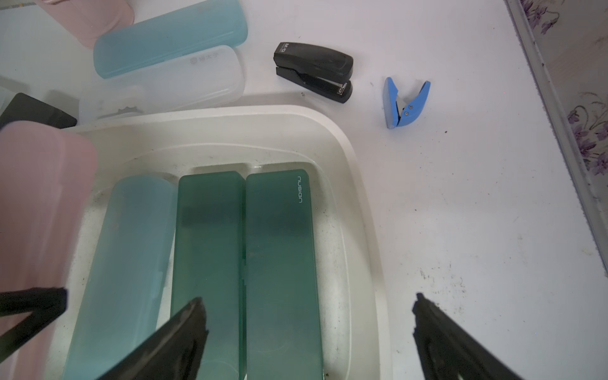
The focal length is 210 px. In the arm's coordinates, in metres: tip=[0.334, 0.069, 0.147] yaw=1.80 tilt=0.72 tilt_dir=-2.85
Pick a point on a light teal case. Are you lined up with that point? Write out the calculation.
Light teal case: at (125, 263)
Spot straight below the gripper: (312, 277)
Offset right in the picture ≈ -0.203 m
Offset up in the picture ≈ 0.009 m
Picture right, in the arm's axes = (cos(yaw), sin(yaw)) = (cos(1.80), sin(1.80)) = (-0.227, 0.974)
Picture up, in the arm's axes = (-sin(yaw), cos(yaw)) = (-0.974, -0.227)
Move = offset right × picture right + offset up × picture up = -0.203 × (-0.227, 0.974) + 0.009 × (-0.974, -0.227) = (0.037, -0.200) m
Target = tip + move = (0.334, 0.069) + (0.037, -0.200) = (0.371, -0.131) m
Length of the move = √(0.037² + (-0.200)²) = 0.203 m
Lined up (within 0.02 m)? 0.203 ≥ 0.02, so no
